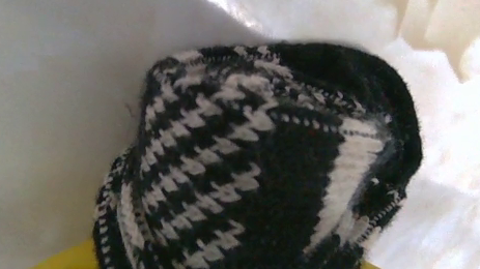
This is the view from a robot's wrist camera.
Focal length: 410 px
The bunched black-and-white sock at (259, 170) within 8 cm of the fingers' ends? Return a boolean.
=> true
